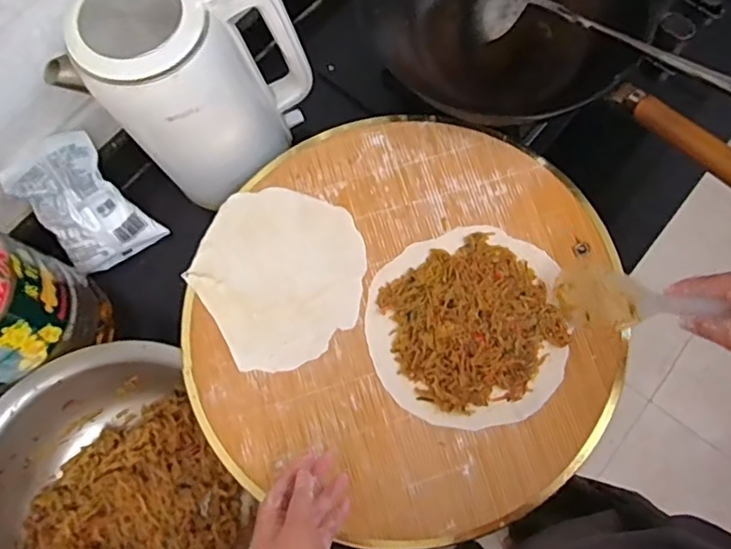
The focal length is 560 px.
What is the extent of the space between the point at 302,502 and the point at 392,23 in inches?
20.56

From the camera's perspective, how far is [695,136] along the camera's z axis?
0.527 m

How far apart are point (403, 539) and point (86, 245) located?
50.6 cm

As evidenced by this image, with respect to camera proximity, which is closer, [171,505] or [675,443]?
[171,505]

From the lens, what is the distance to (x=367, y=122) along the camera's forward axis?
0.676 metres

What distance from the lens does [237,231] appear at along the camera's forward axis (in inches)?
25.35

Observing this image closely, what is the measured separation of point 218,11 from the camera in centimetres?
57.2

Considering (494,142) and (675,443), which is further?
(675,443)

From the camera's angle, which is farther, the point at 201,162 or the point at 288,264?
the point at 201,162

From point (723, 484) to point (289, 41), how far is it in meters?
1.366

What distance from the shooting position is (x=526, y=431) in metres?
0.534

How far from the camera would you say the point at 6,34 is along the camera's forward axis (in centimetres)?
61.7

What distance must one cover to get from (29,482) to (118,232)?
293 mm

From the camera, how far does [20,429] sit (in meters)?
0.655

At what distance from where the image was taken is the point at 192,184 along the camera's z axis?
28.80 inches

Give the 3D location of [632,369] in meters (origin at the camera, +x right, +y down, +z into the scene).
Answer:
(0.671, 0.236, 1.318)

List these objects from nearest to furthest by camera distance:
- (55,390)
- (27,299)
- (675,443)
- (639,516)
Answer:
(639,516), (27,299), (55,390), (675,443)

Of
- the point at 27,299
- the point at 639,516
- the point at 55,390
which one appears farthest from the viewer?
the point at 55,390

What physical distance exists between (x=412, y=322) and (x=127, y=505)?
36.8 cm

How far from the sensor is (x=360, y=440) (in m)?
0.557

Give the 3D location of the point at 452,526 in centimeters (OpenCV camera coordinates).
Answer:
(8.5, 24.3, 52.5)

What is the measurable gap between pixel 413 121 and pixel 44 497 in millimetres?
582

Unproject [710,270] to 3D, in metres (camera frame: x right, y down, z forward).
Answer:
(1.030, -0.014, 1.545)
